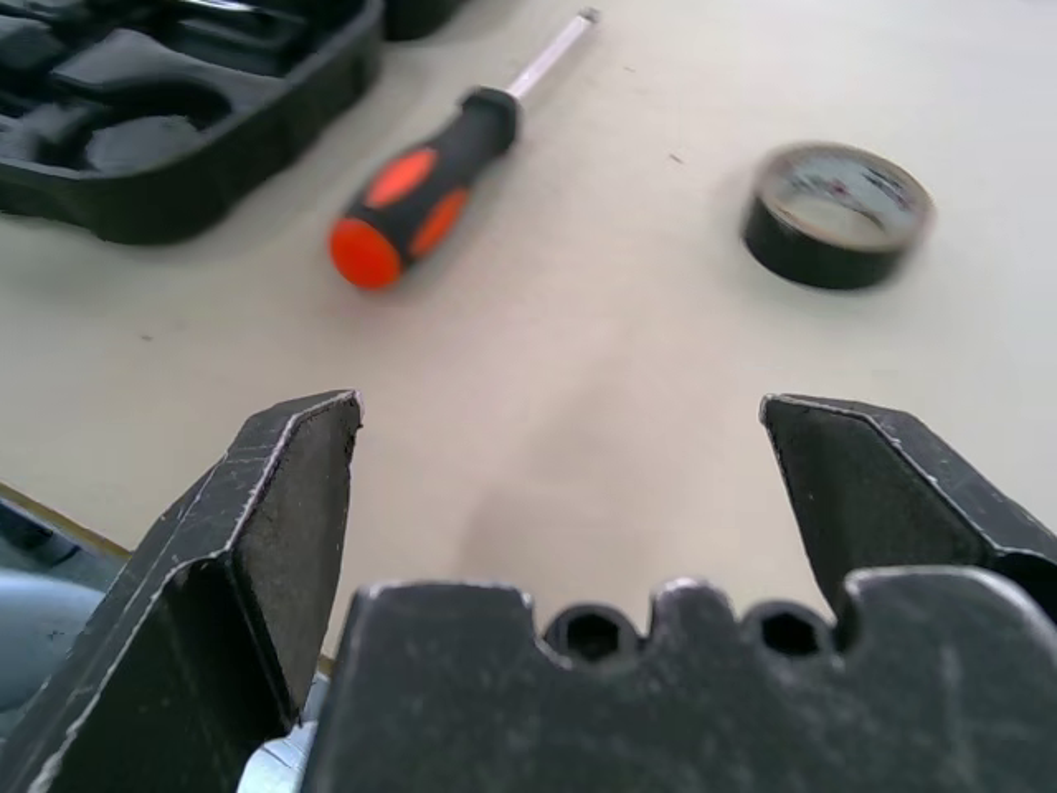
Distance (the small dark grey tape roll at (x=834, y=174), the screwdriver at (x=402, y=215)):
13.2 cm
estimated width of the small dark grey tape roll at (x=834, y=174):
4.7 cm
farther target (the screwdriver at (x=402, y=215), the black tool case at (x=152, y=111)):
the black tool case
